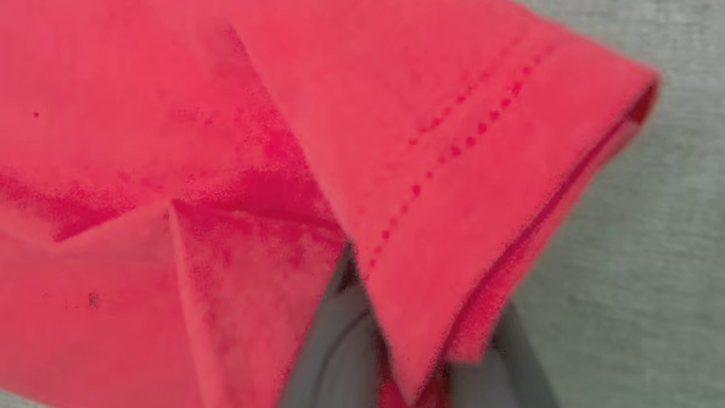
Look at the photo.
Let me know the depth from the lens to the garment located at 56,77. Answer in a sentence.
The garment located at 56,77 is at a depth of 177 millimeters.
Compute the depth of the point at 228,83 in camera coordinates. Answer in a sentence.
The camera depth at the point at 228,83 is 149 millimeters.
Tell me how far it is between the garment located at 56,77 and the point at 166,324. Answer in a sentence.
Measured in 3D, the distance from the garment located at 56,77 to the point at 166,324 is 79 millimeters.
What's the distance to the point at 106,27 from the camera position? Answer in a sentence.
The distance from the camera to the point at 106,27 is 166 millimeters.
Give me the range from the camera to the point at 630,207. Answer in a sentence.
Relative to the camera, the point at 630,207 sits at a depth of 123 millimeters.
